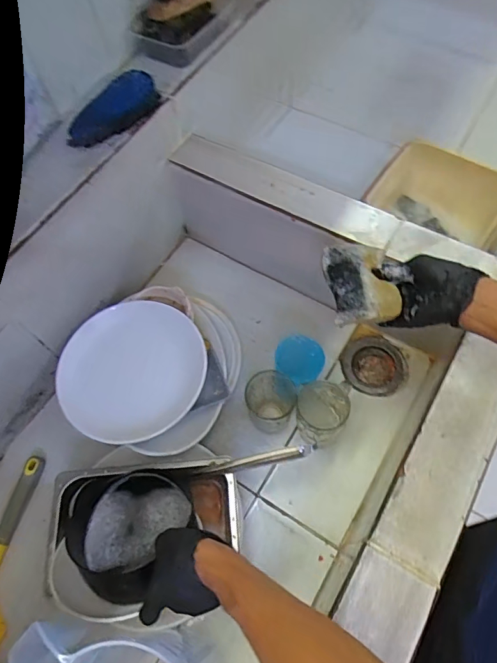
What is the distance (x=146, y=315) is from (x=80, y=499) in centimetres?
27.8

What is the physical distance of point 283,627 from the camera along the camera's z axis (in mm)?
320

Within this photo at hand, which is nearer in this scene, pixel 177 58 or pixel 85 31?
pixel 85 31

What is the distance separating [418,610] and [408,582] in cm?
2.5

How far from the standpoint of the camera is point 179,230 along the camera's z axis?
811 mm

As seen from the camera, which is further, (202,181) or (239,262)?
(239,262)

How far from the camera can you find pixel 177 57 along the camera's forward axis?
757 mm

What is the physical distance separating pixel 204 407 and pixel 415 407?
0.358 m

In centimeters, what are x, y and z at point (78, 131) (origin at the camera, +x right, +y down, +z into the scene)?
(-24.8, -29.2, 65.2)

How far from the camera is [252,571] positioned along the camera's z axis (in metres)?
0.415

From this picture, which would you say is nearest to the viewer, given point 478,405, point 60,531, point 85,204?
point 478,405

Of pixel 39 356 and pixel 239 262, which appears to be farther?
pixel 239 262

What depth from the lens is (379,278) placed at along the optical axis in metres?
0.551

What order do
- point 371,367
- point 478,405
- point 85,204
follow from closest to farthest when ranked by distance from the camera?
point 478,405, point 85,204, point 371,367

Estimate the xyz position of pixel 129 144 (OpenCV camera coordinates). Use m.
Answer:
(-0.184, -0.290, 0.691)

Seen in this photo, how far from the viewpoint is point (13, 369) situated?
73.7cm

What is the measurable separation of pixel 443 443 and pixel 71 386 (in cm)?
51.9

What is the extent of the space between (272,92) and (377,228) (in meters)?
0.752

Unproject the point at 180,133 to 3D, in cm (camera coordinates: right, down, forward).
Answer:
(-11.1, -32.2, 72.9)

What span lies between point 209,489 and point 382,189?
0.654 meters

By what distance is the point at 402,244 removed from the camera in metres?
0.655

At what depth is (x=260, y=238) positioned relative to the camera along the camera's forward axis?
81.7 cm

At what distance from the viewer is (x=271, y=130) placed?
52.17 inches
